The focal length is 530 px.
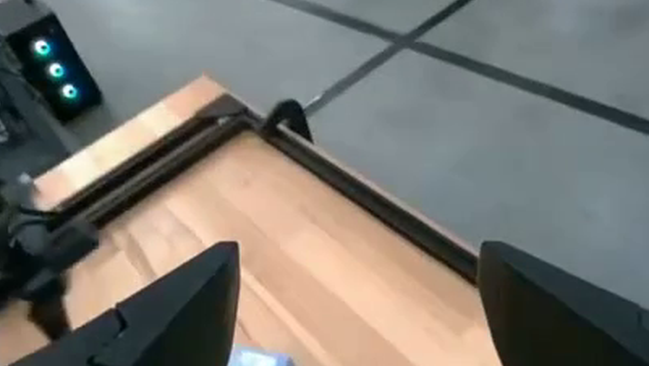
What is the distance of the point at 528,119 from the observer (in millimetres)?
1902

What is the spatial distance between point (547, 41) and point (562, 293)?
239.1 centimetres

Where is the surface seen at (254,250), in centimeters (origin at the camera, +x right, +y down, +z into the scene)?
(-8.2, 7.8, 61.3)

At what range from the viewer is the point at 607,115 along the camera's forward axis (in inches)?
72.18

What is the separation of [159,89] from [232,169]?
2.029 metres

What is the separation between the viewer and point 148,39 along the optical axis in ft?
9.792

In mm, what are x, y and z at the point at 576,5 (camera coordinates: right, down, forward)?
(1130, -794, 2345)

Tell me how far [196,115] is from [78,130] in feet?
6.381

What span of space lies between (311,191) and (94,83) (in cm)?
225.6

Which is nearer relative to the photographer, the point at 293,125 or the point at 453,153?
the point at 293,125

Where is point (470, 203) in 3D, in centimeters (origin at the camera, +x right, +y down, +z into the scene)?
(46.3, 6.4, 168.5)

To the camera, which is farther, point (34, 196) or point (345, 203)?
point (34, 196)

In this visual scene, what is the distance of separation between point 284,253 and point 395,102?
1.613 metres

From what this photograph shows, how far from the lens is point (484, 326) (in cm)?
49.2

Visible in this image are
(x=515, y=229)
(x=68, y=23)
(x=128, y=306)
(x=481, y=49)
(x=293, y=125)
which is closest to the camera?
(x=128, y=306)

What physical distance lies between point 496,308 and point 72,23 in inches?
151.52

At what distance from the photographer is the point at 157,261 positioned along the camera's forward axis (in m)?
0.633

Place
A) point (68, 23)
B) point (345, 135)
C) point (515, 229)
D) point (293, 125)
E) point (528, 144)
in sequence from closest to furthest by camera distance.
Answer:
point (293, 125) → point (515, 229) → point (528, 144) → point (345, 135) → point (68, 23)

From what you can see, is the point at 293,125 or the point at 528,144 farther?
the point at 528,144

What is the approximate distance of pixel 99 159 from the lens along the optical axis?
2.638ft

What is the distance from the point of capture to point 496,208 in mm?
1653

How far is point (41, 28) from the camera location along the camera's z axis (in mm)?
2274

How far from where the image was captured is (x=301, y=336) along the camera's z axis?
52.4 cm
